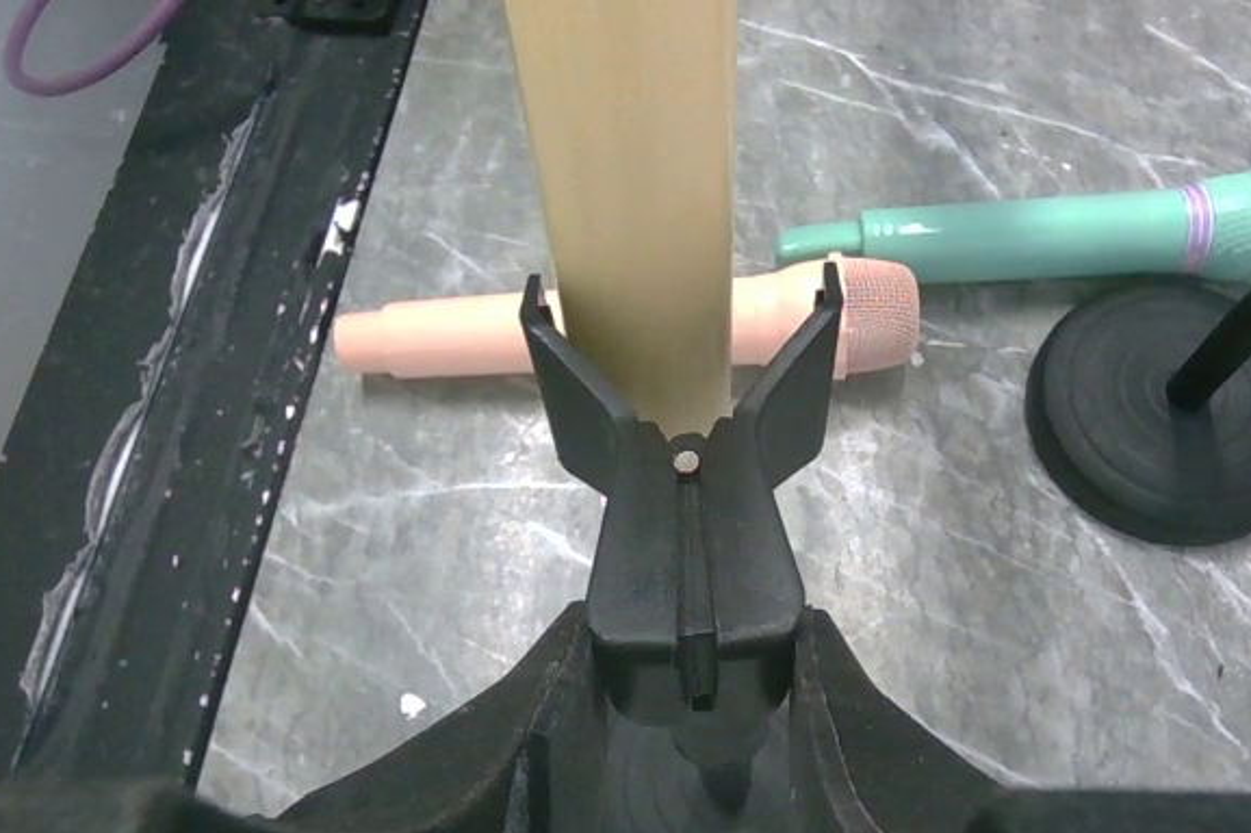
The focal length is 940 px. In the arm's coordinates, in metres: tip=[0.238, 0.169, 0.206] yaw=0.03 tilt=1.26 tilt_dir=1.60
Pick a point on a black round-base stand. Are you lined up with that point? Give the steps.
Black round-base stand: at (1182, 476)
Where the gripper would land if lowered vertically: (700, 634)
Offset right in the picture ≈ 0.172 m
Offset up in the picture ≈ 0.111 m
Picture right, in the arm's axes = (cos(yaw), sin(yaw)) = (cos(0.03), sin(0.03)) = (1.000, 0.030)
Picture up, in the arm's axes = (-sin(yaw), cos(yaw)) = (-0.030, 1.000)
Move = offset right × picture right + offset up × picture up = 0.172 × (1.000, 0.030) + 0.111 × (-0.030, 1.000) = (0.169, 0.116) m
Goal = tip + move = (0.238, 0.169) + (0.169, 0.116) = (0.407, 0.285) m
Distance to move = √(0.169² + 0.116²) = 0.205 m
Lined up (within 0.02 m)? 0.205 ≥ 0.02, so no
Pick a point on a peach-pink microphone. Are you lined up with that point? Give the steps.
Peach-pink microphone: at (423, 337)
Where the gripper would land if lowered vertically: (700, 634)
Offset right in the picture ≈ -0.123 m
Offset up in the picture ≈ 0.168 m
Picture right, in the arm's axes = (cos(yaw), sin(yaw)) = (cos(0.03), sin(0.03)) = (1.000, 0.030)
Picture up, in the arm's axes = (-sin(yaw), cos(yaw)) = (-0.030, 1.000)
Move = offset right × picture right + offset up × picture up = -0.123 × (1.000, 0.030) + 0.168 × (-0.030, 1.000) = (-0.128, 0.164) m
Goal = tip + move = (0.238, 0.169) + (-0.128, 0.164) = (0.110, 0.333) m
Distance to move = √((-0.128)² + 0.164²) = 0.208 m
Lined up (within 0.02 m)? 0.208 ≥ 0.02, so no
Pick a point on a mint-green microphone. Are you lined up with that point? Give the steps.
Mint-green microphone: at (1208, 228)
Where the gripper would land if lowered vertically: (700, 634)
Offset right in the picture ≈ 0.193 m
Offset up in the picture ≈ 0.212 m
Picture right, in the arm's axes = (cos(yaw), sin(yaw)) = (cos(0.03), sin(0.03)) = (1.000, 0.030)
Picture up, in the arm's axes = (-sin(yaw), cos(yaw)) = (-0.030, 1.000)
Move = offset right × picture right + offset up × picture up = 0.193 × (1.000, 0.030) + 0.212 × (-0.030, 1.000) = (0.187, 0.218) m
Goal = tip + move = (0.238, 0.169) + (0.187, 0.218) = (0.425, 0.387) m
Distance to move = √(0.187² + 0.218²) = 0.287 m
Lined up (within 0.02 m)? 0.287 ≥ 0.02, so no
